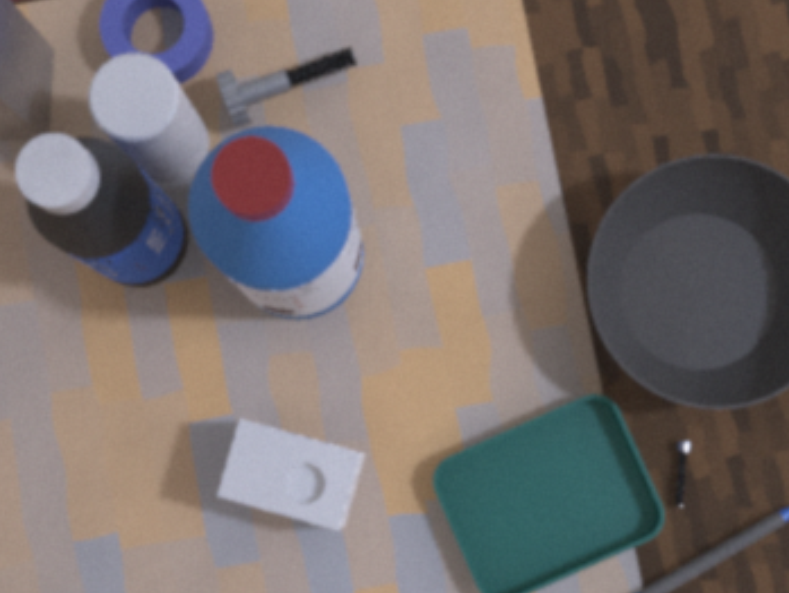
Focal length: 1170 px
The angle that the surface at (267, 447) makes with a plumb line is 90 deg.
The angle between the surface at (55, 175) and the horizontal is 0 deg.
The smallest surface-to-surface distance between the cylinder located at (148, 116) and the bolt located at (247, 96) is 1.5cm.
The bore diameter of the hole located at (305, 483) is 1.9cm.
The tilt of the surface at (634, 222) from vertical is 37 deg.
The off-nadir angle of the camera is 8 deg.
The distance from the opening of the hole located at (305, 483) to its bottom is 0.6cm.
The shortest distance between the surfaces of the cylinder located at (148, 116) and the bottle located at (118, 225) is 0.6cm.
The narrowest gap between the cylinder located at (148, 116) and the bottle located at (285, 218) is 3.5cm.
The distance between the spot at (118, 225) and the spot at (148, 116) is 6.1cm.
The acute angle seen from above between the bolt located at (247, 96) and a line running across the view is 20 deg.
